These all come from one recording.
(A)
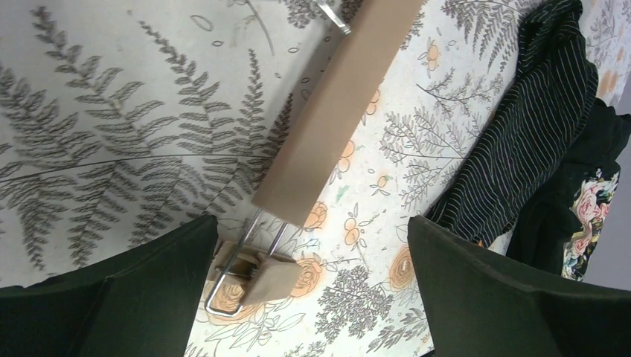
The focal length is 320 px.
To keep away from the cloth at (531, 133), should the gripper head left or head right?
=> Left.
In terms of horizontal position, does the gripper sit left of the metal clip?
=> Yes.
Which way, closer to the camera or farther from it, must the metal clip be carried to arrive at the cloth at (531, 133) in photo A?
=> Farther.
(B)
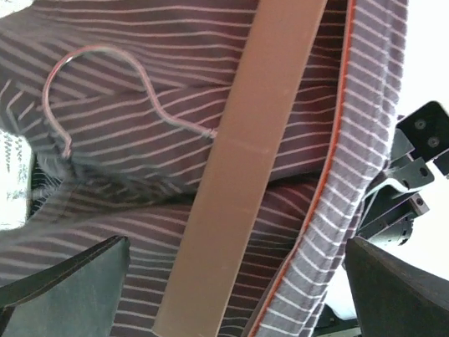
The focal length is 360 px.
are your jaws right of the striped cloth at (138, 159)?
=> Yes.
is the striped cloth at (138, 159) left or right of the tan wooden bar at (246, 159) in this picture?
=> Left.
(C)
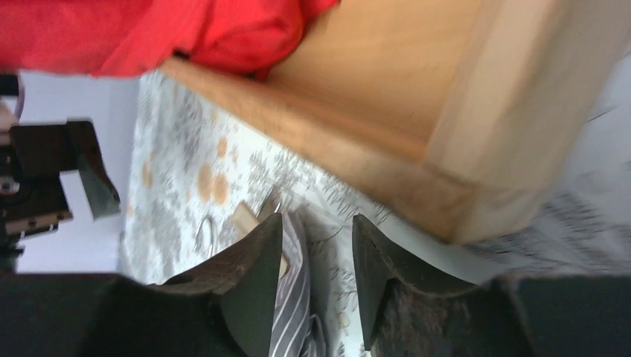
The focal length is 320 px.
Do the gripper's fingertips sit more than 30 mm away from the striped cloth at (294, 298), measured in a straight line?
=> Yes.
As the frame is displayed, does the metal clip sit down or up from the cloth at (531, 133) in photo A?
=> Up.
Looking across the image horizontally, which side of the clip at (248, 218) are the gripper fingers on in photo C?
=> Right.
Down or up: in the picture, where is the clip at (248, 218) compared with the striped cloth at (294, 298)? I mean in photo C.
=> Up.
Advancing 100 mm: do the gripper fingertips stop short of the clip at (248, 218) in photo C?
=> No.
